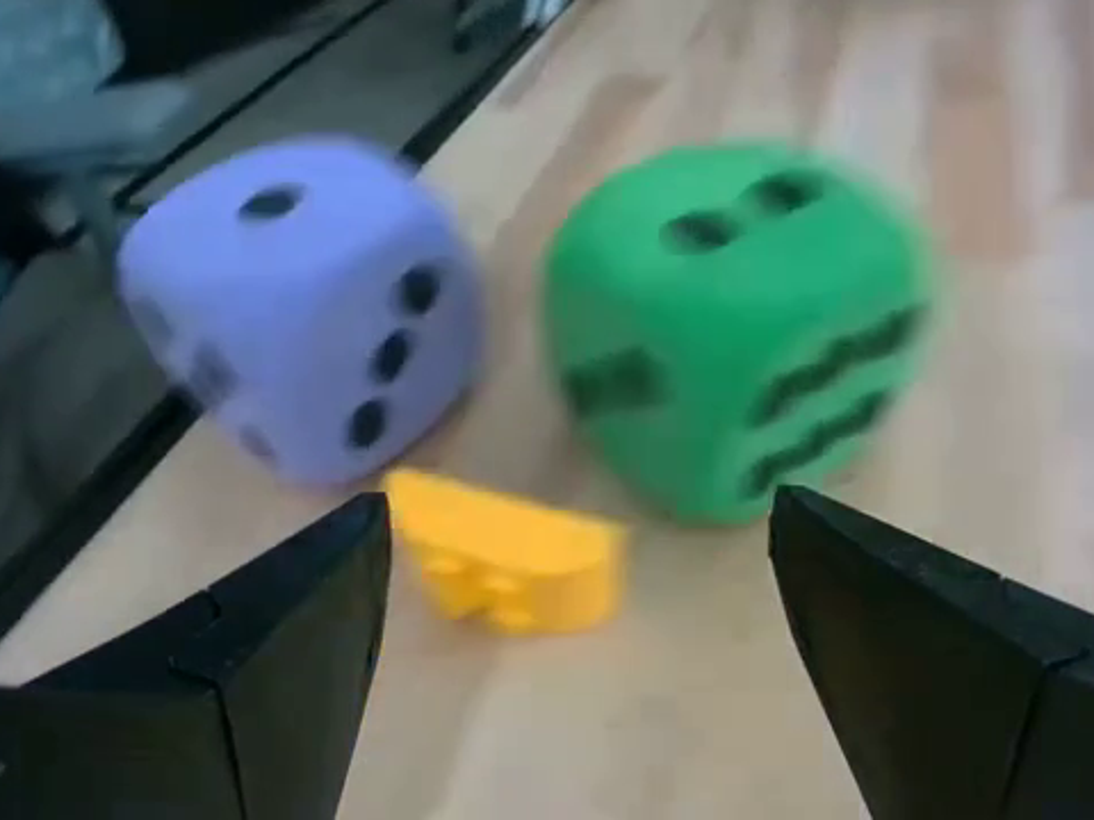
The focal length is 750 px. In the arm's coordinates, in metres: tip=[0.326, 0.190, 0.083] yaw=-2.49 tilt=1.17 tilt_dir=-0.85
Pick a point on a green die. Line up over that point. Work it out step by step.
Green die: at (741, 283)
Spot straight below the gripper: (635, 777)
Error right in the picture ~ 0.036 m
Error up in the picture ~ 0.076 m
Picture right, in the arm's axes = (cos(yaw), sin(yaw)) = (cos(-2.49), sin(-2.49)) = (-0.795, -0.606)
Picture up, in the arm's axes = (-sin(yaw), cos(yaw)) = (0.606, -0.795)
Move = error right * picture right + error up * picture up = 0.036 * (-0.795, -0.606) + 0.076 * (0.606, -0.795) = (0.017, -0.082) m
New position = tip + move = (0.326, 0.190) + (0.017, -0.082) = (0.343, 0.108) m
Distance to move = sqrt(0.017**2 + (-0.082)**2) = 0.084 m
Lined up to begin with (within 0.02 m)? 0.084 >= 0.02, so no
